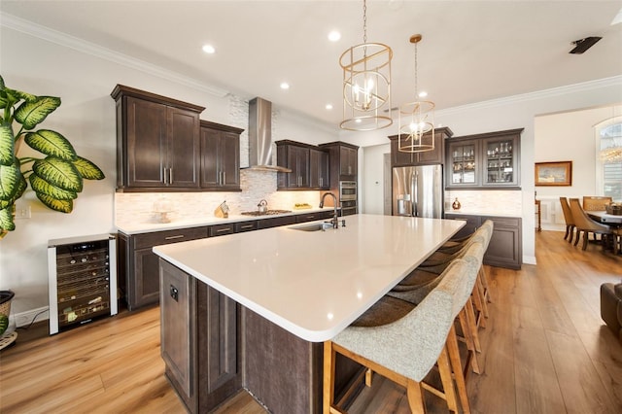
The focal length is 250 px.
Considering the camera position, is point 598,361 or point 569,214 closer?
point 598,361

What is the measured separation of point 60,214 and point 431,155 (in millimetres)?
5450

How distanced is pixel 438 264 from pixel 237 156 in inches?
128

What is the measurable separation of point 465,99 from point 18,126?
6.19 meters

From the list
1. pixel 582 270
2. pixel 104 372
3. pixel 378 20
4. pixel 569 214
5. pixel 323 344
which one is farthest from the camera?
pixel 569 214

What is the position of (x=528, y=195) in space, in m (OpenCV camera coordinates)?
(3.81, -0.20, 4.34)

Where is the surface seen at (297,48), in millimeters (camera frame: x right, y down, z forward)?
(-153, -1858, 2893)

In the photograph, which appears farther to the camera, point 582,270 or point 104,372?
point 582,270

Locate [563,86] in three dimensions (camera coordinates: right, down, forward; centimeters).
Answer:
(406, -195, 399)

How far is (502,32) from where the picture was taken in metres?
2.61

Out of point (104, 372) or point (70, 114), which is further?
point (70, 114)

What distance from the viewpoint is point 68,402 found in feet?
5.03

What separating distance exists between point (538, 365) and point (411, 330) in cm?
173

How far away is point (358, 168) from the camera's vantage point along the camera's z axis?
6.42 m

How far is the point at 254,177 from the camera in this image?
466cm

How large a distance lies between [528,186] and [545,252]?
5.74 ft

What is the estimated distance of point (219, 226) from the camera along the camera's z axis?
11.3 feet

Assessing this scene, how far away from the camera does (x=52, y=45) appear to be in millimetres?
2635

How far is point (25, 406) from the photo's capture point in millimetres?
1508

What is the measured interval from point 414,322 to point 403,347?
0.36ft

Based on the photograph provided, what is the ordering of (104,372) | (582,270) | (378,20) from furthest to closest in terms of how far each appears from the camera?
(582,270)
(378,20)
(104,372)

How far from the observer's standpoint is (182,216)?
3625mm

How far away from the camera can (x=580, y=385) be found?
5.34 feet
